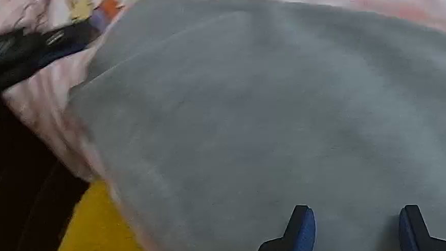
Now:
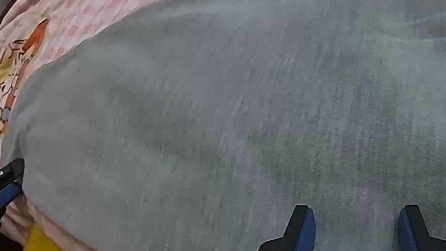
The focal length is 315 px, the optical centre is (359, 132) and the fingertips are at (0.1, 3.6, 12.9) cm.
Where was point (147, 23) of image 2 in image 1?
[409, 52]
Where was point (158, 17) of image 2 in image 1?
[431, 57]
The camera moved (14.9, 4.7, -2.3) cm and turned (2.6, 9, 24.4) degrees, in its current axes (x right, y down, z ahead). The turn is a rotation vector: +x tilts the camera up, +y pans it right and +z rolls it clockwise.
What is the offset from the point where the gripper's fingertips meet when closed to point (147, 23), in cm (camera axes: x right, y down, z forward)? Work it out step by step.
Match in image 1: (409, 52)
Lens distortion: too large to triangulate
Depth ≈ 19.8 cm
Right of the camera ≈ -17.0 cm
Down from the camera ≈ -8.7 cm
Offset = (right, down, depth) - fingertips = (-17.0, -8.7, 19.8) - (0.1, 3.6, 12.9) = (-17.1, -12.3, 6.9) cm
Between the fingers? no
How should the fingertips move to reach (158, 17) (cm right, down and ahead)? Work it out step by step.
Match in image 1: (431, 57)
Lens distortion: too large to triangulate
Depth ≈ 19.8 cm
Right of the camera ≈ -15.8 cm
Down from the camera ≈ -9.0 cm
Offset = (right, down, depth) - fingertips = (-15.8, -9.0, 19.8) - (0.1, 3.6, 12.9) = (-15.9, -12.6, 6.9) cm
Between the fingers? no
